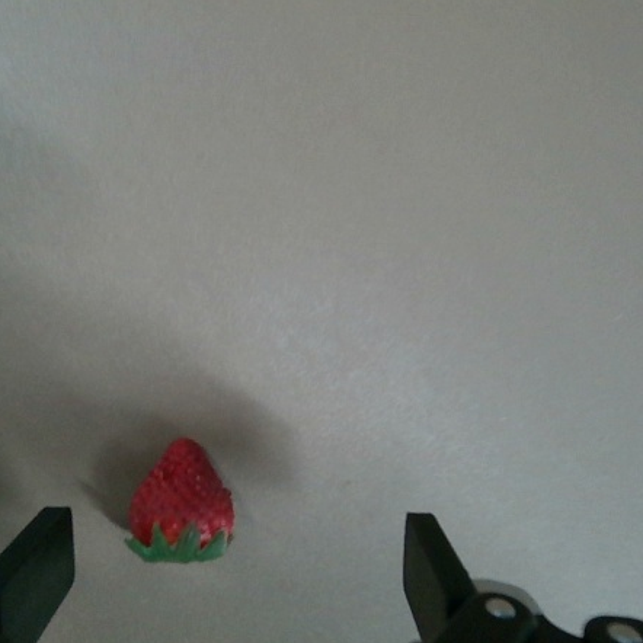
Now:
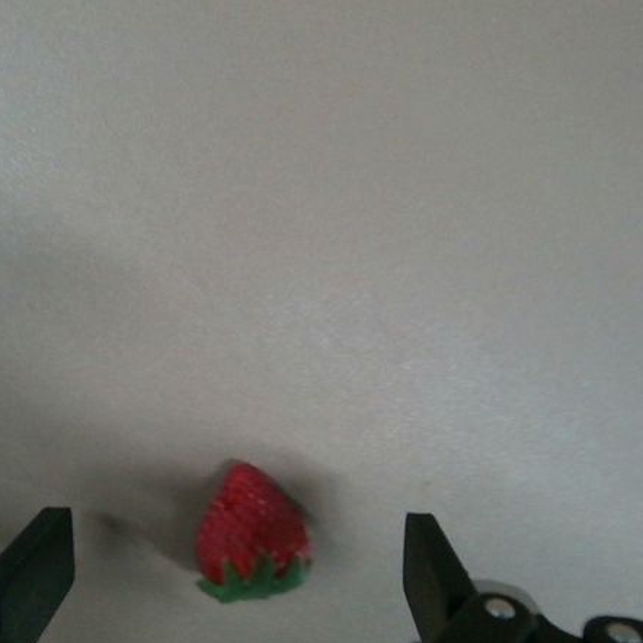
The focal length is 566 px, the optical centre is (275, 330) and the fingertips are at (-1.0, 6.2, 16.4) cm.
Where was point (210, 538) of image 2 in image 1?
[145, 503]
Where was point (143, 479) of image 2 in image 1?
[92, 438]
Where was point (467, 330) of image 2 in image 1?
[412, 353]
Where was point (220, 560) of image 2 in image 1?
[151, 524]
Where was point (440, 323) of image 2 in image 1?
[389, 342]
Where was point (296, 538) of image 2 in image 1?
[224, 515]
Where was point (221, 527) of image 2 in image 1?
[158, 494]
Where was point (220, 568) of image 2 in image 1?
[150, 531]
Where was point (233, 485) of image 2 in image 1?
[174, 457]
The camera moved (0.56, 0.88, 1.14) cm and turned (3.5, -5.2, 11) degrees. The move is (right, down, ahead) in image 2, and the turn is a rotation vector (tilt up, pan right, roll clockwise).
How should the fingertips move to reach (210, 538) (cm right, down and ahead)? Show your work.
Same point in image 1: (145, 503)
Lens distortion: small
Without the rotation = (145, 503) rotated by (-3.5, 5.2, -11) degrees = (234, 556)
Parallax in x = 234 - 210 = 24 px
Pixels from centre = 234 - 275 = -41 px
Depth = (focal length × move right - pixels from centre × move ahead) / parallax = (566 × 0.56 - (-41) × 1.14) / 24 = (316.96 - (-46.74)) / 24 = 363.7 / 24 = 15.2 cm
Right of the camera = (x - centre x) × depth / focal length = (210 - 275) × 15.2 / 566 = -1.7 cm
Down from the camera = (y - centre y) × depth / focal length = (538 - 330) × 15.2 / 566 = 5.6 cm
From the fingertips = (right, down, depth) - fingertips = (-1.7, 5.6, 15.2) - (-1.0, 6.2, 16.4) = (-0.7, -0.6, -1.2) cm
If I closed now, would that point be between the fingertips? yes
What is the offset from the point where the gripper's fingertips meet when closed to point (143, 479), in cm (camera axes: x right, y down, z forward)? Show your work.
Same point in image 1: (92, 438)
Lens distortion: small
Without the rotation = (92, 438) rotated by (-3.5, 5.2, -11) degrees = (171, 499)
Parallax in x = 171 - 143 = 28 px
Pixels from centre = 171 - 275 = -104 px
Depth = (focal length × move right - pixels from centre × move ahead) / parallax = (566 × 0.56 - (-104) × 1.14) / 28 = (316.96 - (-118.56)) / 28 = 435.52 / 28 = 15.6 cm
Right of the camera = (x - centre x) × depth / focal length = (143 - 275) × 15.6 / 566 = -3.6 cm
Down from the camera = (y - centre y) × depth / focal length = (479 - 330) × 15.6 / 566 = 4.1 cm
From the fingertips = (right, down, depth) - fingertips = (-3.6, 4.1, 15.6) - (-1.0, 6.2, 16.4) = (-2.6, -2.1, -0.8) cm
If I closed now, would that point be between the fingertips? no
